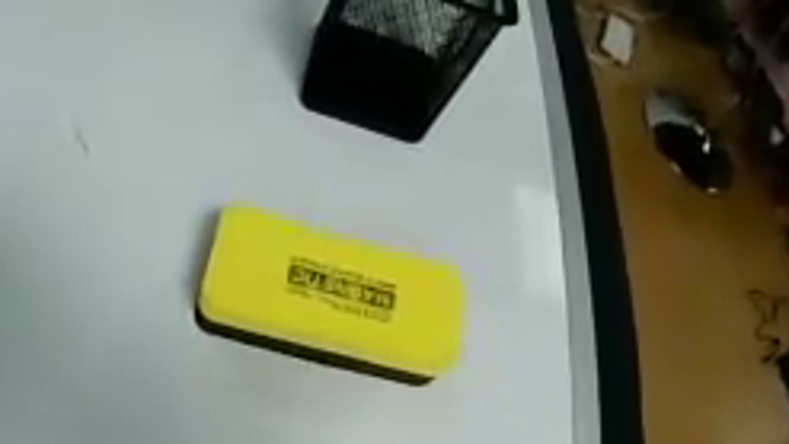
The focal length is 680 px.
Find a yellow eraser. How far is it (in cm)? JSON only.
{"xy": [295, 289], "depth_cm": 26.7}
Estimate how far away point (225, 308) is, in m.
0.257
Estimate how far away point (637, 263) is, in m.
1.534
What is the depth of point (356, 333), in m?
0.266
